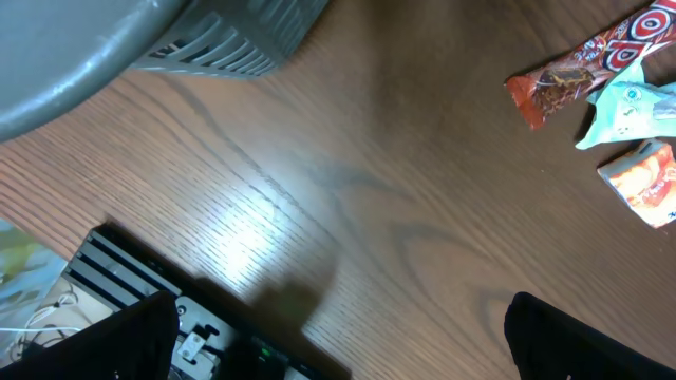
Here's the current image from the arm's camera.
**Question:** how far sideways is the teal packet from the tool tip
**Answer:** Around 0.244 metres to the right.

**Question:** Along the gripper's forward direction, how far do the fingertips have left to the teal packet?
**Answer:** 0.213 metres forward.

